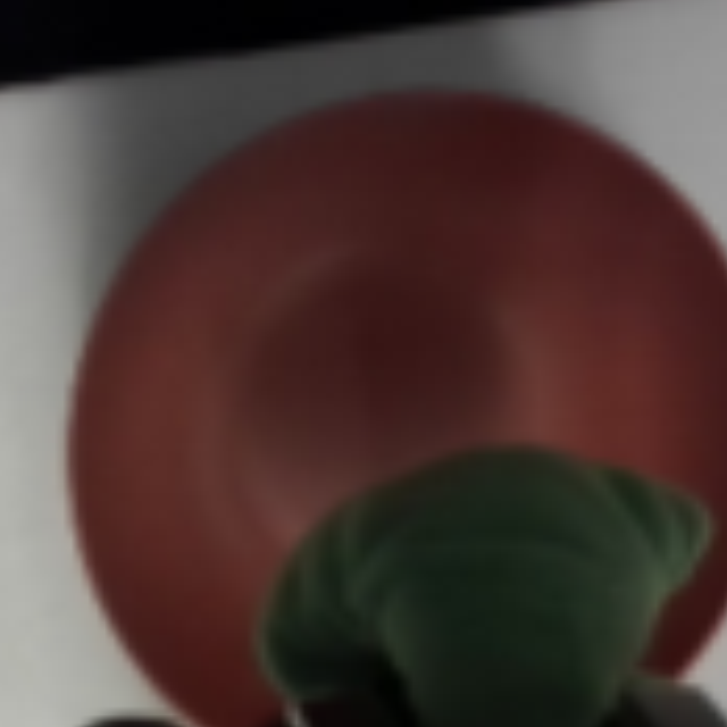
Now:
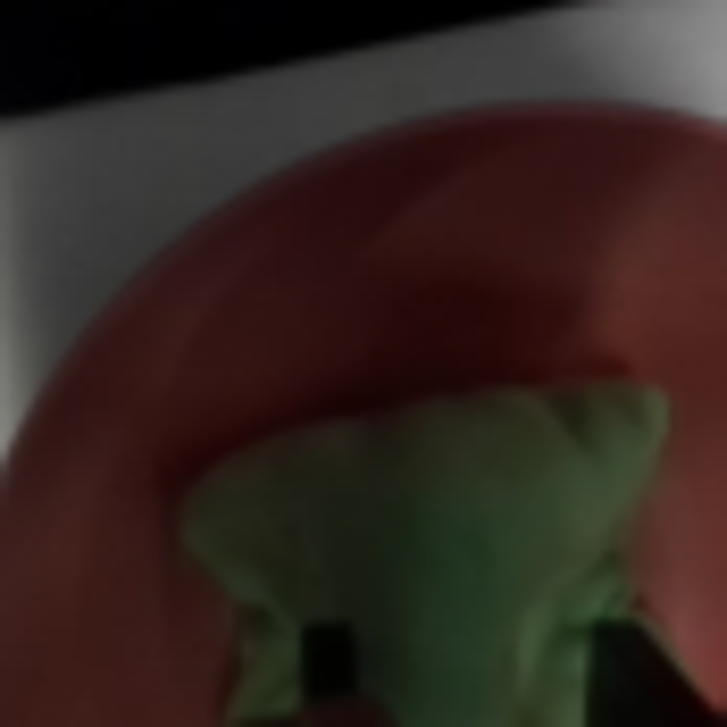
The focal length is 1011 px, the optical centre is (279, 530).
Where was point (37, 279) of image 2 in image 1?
[121, 189]
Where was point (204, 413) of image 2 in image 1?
[229, 284]
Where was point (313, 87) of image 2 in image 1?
[316, 68]
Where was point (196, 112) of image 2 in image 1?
[236, 81]
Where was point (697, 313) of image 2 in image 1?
[559, 237]
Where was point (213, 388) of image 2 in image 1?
[236, 267]
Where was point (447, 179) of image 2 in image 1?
[393, 136]
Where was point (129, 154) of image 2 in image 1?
[189, 106]
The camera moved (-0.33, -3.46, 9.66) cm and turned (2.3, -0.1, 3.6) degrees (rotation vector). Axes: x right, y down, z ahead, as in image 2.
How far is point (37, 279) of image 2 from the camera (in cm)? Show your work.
Same point in image 1: (121, 189)
Lens distortion: small
Corrected for the turn = (121, 189) rotated by (-2.3, 0.1, -3.6) degrees = (105, 244)
Shift in x = 105 − 37 = 68 px
Pixels from centre = 105 − 279 = -174 px
Depth = (focal length × move right − pixels from centre × move ahead) / shift = (1011 × (-0.33) − (-174) × 9.66) / 68 = (-333.63 − (-1680.84)) / 68 = 1347.21 / 68 = 19.8 cm
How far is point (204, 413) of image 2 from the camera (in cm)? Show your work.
Same point in image 1: (229, 284)
Lens distortion: small
Corrected for the turn = (229, 284) rotated by (-2.3, 0.1, -3.6) degrees = (217, 330)
Shift in y = 330 − 413 = -83 px
Pixels from centre = 330 − 530 = -200 px
Depth = (focal length × move down − pixels from centre × move ahead) / shift = (1011 × (-3.46) − (-200) × 9.66) / (-83) = (-3498.06 − (-1932)) / (-83) = -1566.06 / (-83) = 18.9 cm
